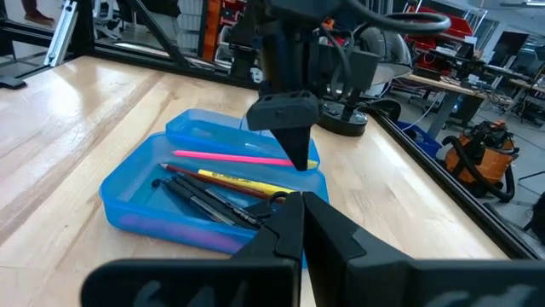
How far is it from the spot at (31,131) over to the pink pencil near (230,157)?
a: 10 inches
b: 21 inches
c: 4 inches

a: 10 inches

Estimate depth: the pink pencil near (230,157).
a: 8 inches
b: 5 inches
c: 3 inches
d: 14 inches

d: 14 inches

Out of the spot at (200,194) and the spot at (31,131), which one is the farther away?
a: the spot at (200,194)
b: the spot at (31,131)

b: the spot at (31,131)

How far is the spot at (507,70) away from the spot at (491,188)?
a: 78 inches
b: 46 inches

a: 78 inches

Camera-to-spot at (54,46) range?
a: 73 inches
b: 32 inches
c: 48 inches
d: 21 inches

d: 21 inches

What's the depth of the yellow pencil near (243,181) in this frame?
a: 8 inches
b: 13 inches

b: 13 inches

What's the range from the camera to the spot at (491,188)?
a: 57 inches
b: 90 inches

b: 90 inches

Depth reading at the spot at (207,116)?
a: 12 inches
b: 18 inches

b: 18 inches

